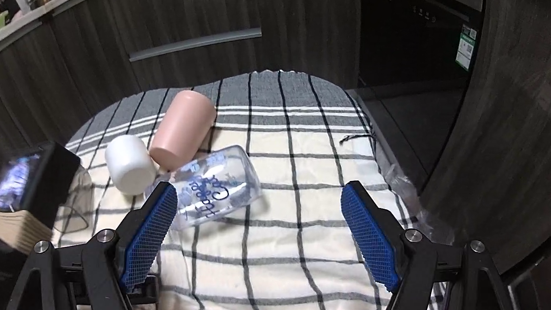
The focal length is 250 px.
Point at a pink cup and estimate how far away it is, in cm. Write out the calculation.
Position in the image: (188, 118)
Opposite edges: (162, 120), (202, 141)
Span in the image = √((202 − 162)² + (141 − 120)²) = 45 px
Real span ≈ 6.5 cm
Distance from the camera = focal length × real span ÷ span in the image = 250 × 6.5 ÷ 45 = 36.1 cm
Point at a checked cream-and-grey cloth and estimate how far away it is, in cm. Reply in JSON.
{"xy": [271, 283], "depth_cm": 20.4}
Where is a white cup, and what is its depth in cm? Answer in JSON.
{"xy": [132, 169], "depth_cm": 28.4}
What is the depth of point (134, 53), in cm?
96.8
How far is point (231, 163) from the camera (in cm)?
25.2
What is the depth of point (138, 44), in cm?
94.2
